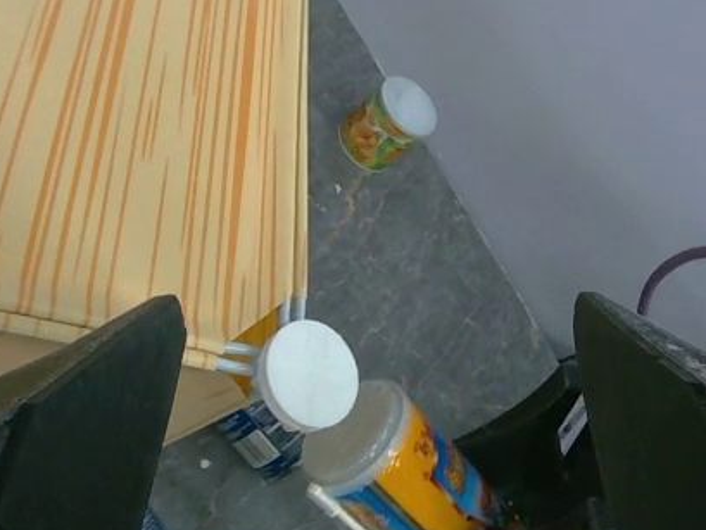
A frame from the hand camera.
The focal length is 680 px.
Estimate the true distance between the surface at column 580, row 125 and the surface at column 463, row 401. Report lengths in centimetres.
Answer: roughly 34.4 centimetres
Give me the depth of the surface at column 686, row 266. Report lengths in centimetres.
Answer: roughly 74.2 centimetres
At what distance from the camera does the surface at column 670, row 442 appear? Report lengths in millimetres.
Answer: roughly 93 millimetres
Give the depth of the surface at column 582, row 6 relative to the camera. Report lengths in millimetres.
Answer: roughly 718 millimetres
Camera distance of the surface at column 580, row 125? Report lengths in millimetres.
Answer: roughly 765 millimetres
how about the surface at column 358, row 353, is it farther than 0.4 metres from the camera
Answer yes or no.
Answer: yes
